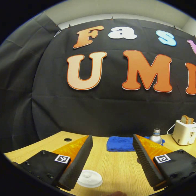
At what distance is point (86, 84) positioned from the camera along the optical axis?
60.4cm

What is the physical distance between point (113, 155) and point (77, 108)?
0.43 metres

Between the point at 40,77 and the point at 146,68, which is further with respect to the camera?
the point at 40,77

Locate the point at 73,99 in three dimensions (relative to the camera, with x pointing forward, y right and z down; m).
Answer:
(0.634, -0.187, 0.012)

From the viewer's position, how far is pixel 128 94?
1.761 ft

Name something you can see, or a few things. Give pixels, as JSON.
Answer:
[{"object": "lid", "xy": [89, 178]}, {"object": "white toaster", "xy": [185, 132]}]

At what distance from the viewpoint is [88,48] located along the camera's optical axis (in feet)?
1.95

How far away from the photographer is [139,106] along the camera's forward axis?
521 millimetres

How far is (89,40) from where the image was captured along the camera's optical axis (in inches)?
23.19

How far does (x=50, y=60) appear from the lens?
65.7cm

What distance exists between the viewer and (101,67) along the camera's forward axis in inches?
22.48

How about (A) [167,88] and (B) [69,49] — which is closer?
(A) [167,88]

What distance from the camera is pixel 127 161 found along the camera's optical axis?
0.28 metres

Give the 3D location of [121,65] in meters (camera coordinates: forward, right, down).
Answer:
(0.534, 0.154, -0.254)

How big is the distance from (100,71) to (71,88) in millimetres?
259

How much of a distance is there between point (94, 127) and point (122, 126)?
205 mm

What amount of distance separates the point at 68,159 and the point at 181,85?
2.367 ft

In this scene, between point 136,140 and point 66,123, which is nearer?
point 136,140
